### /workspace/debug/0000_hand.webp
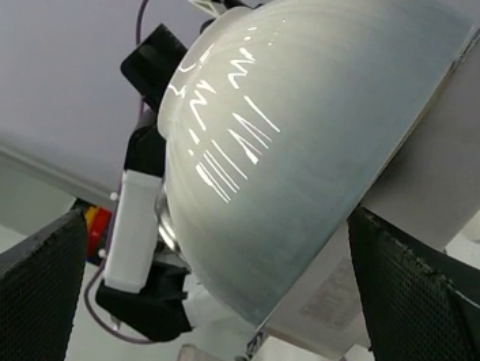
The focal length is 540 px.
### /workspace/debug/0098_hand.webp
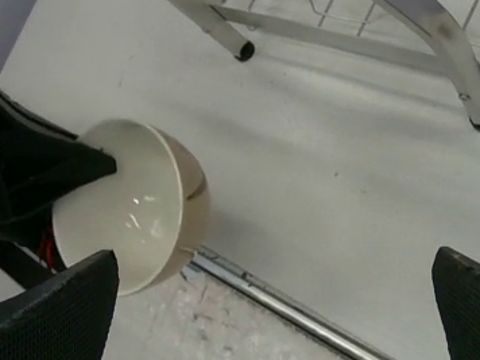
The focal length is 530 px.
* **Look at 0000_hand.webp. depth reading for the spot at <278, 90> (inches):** 5
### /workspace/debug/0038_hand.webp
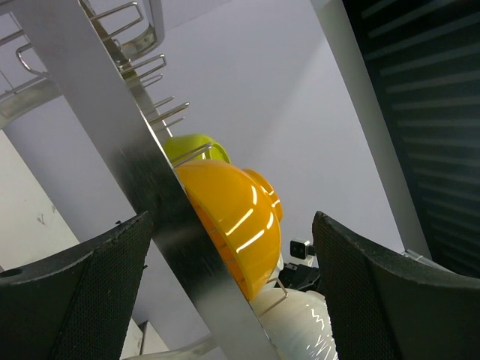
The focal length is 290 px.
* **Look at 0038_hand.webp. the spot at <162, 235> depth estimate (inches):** 7
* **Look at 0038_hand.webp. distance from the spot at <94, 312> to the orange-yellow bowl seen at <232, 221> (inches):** 4
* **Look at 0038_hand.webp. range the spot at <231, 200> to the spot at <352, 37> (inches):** 113
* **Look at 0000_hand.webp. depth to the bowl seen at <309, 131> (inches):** 5
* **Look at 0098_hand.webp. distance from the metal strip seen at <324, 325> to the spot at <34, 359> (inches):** 14
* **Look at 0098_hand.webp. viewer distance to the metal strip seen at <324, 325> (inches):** 17
